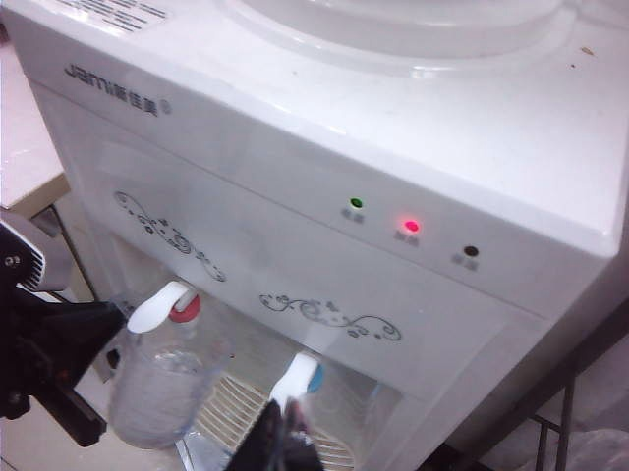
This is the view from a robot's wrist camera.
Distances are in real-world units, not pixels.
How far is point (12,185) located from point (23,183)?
9 mm.

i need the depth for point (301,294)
236 mm.

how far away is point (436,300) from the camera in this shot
191 mm.

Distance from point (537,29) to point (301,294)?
176 mm.

